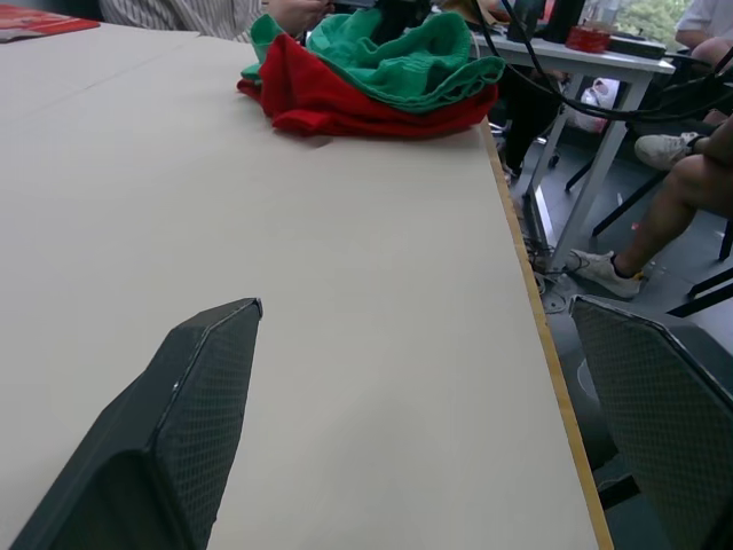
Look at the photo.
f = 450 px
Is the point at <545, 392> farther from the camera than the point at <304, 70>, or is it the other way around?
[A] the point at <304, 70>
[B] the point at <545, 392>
[A] the point at <304, 70>
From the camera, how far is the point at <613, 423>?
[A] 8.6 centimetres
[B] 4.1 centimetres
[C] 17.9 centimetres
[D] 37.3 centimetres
[A] 8.6 centimetres
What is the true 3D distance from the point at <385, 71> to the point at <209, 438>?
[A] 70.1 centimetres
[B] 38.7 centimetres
[B] 38.7 centimetres
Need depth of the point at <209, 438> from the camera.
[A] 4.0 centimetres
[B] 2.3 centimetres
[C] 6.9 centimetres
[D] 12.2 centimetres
[C] 6.9 centimetres
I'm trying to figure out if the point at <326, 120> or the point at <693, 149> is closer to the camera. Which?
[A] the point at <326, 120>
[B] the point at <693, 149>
[A] the point at <326, 120>
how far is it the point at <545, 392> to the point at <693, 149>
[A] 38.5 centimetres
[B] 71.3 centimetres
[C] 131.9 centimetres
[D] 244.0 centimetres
[C] 131.9 centimetres
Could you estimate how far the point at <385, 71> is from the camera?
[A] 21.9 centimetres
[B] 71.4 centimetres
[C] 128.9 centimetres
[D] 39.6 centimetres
[D] 39.6 centimetres
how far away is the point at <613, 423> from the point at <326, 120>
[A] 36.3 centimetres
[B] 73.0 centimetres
[A] 36.3 centimetres
